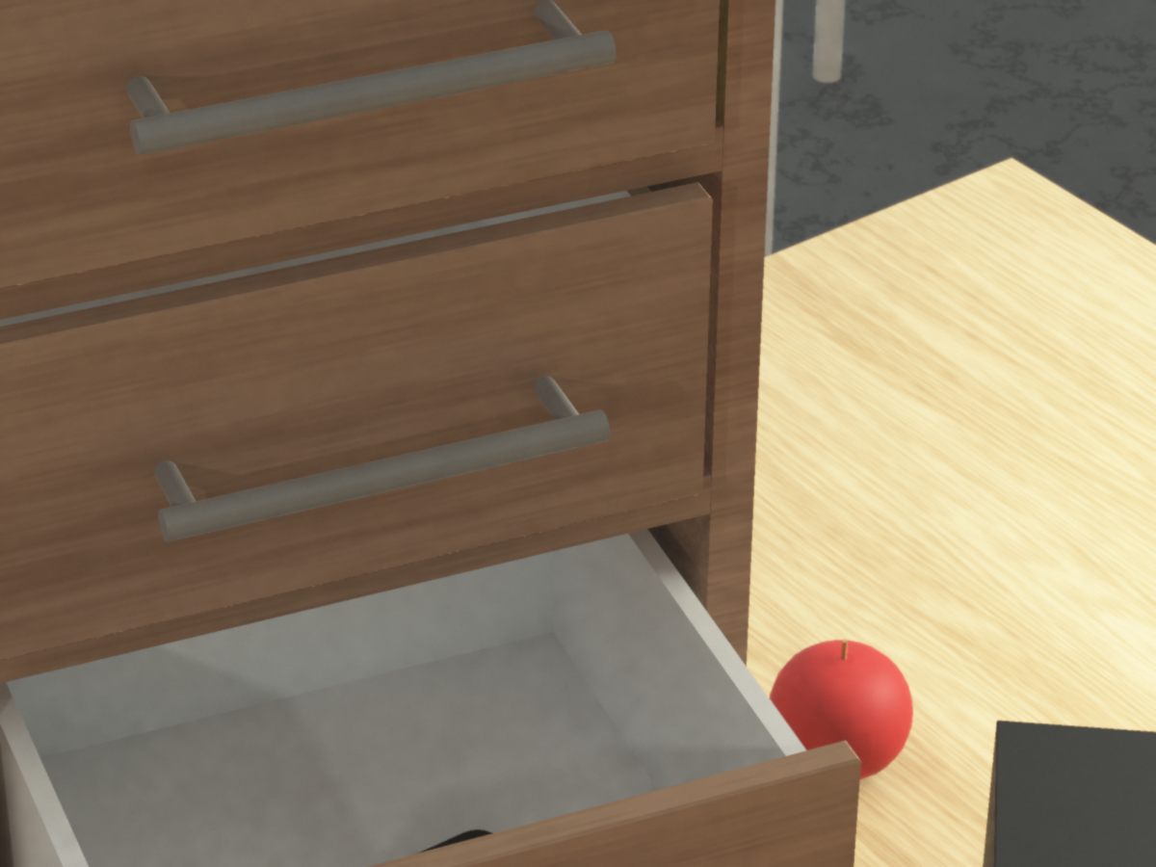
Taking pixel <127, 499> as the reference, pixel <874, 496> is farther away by 2.1 feet.
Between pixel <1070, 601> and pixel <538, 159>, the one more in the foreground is pixel <538, 159>.
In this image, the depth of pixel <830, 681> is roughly 5.4 feet.
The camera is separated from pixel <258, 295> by 3.9 feet.
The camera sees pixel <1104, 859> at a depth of 4.9 feet.
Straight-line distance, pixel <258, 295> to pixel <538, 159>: 0.3 feet.
